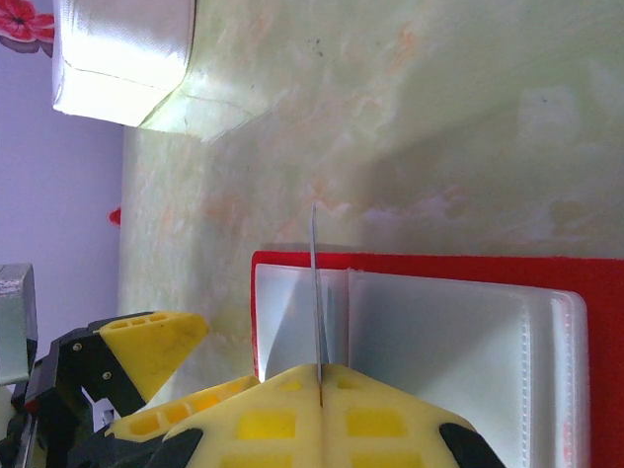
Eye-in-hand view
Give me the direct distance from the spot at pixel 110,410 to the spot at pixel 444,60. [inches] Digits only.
10.5
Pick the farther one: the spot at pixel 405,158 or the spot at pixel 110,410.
spot at pixel 110,410
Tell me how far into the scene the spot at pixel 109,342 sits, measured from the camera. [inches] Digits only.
9.1
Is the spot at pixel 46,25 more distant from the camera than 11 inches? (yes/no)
Yes.
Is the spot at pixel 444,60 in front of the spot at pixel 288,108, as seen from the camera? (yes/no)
Yes.
